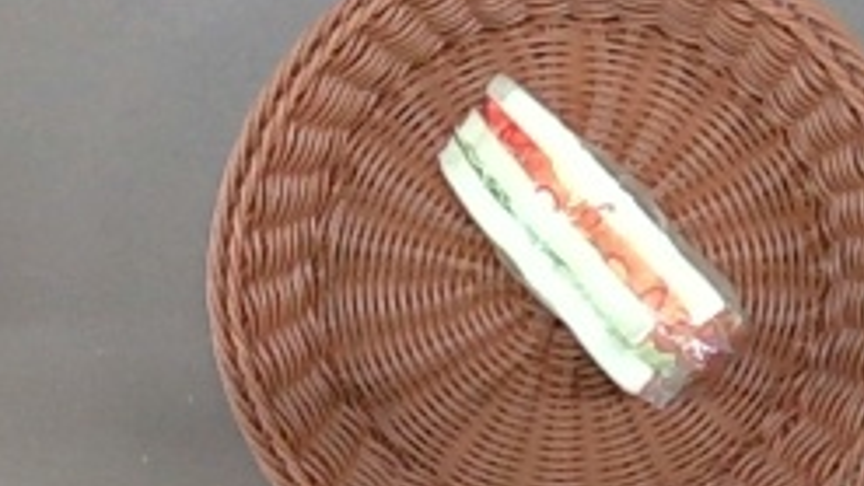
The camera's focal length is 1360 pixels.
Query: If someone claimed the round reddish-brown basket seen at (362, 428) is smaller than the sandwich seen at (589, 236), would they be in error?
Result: Yes.
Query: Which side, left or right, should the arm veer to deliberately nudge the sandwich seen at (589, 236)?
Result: Right.
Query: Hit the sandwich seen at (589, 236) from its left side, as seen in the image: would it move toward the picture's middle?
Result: No.
